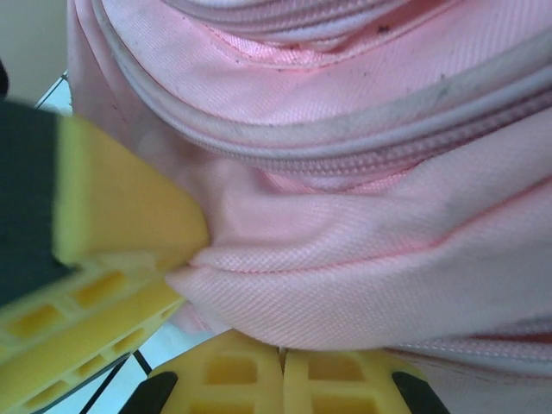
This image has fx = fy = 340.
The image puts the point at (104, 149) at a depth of 7 centimeters.
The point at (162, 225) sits 7 centimeters from the camera.
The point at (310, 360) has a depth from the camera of 7 centimeters.
